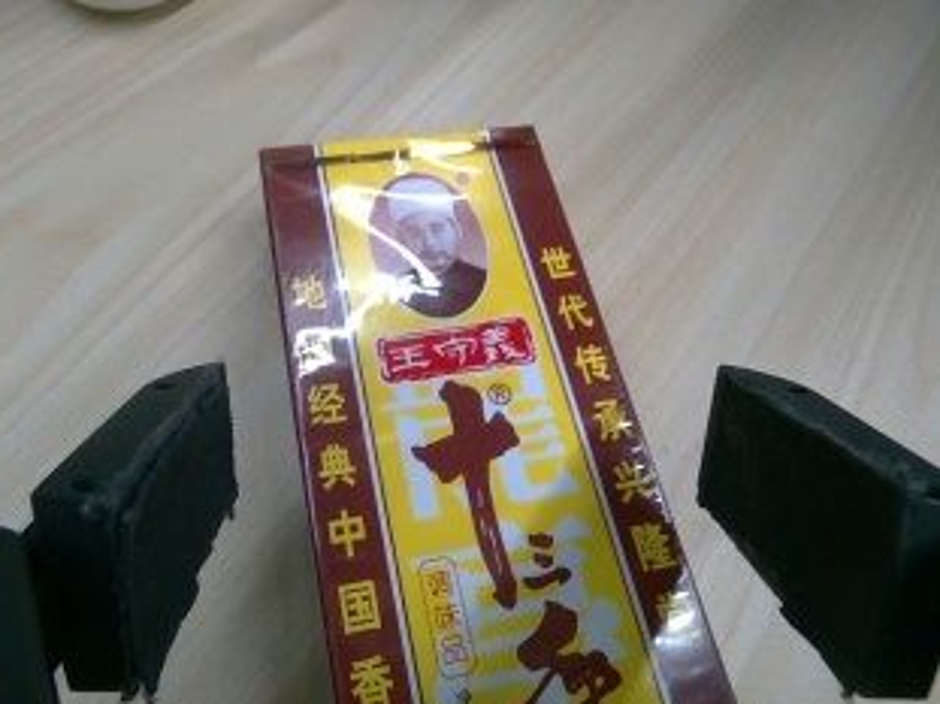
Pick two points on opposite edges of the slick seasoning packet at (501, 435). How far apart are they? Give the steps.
True size ≈ 5.7 cm
Edge pixels: (304, 464), (633, 416)
Size in pixels = √((633 - 304)² + (464 - 416)²) = 332 px
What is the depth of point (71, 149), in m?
0.157
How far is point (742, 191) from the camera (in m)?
0.172
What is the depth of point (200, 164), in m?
0.159
